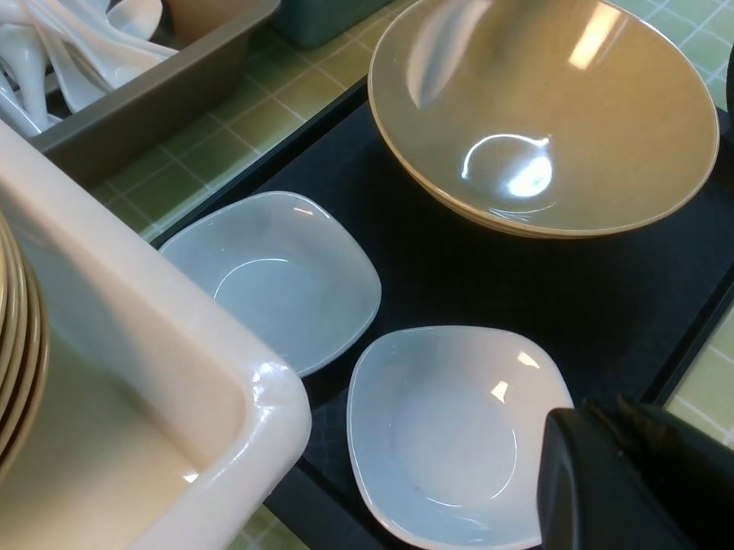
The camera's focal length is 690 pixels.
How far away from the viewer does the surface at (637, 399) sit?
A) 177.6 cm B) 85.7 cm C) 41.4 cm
C) 41.4 cm
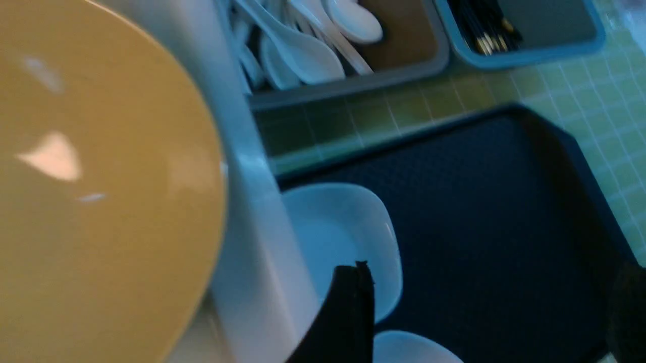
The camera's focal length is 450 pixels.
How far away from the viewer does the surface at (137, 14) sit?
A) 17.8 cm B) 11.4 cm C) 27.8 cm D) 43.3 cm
C) 27.8 cm
